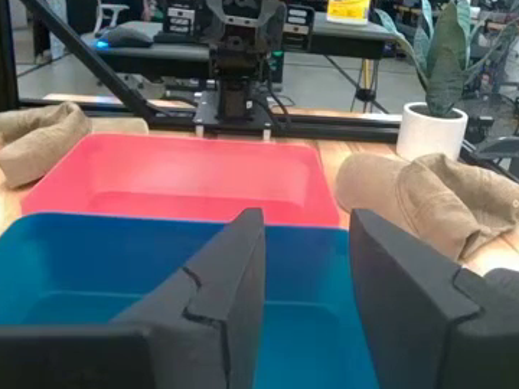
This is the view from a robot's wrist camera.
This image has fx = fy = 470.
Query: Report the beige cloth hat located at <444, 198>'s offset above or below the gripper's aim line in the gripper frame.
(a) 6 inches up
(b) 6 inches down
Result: (b) 6 inches down
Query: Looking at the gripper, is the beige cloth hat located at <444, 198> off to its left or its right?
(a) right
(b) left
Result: (a) right
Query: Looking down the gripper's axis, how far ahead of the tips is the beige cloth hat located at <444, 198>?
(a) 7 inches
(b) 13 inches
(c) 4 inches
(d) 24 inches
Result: (b) 13 inches
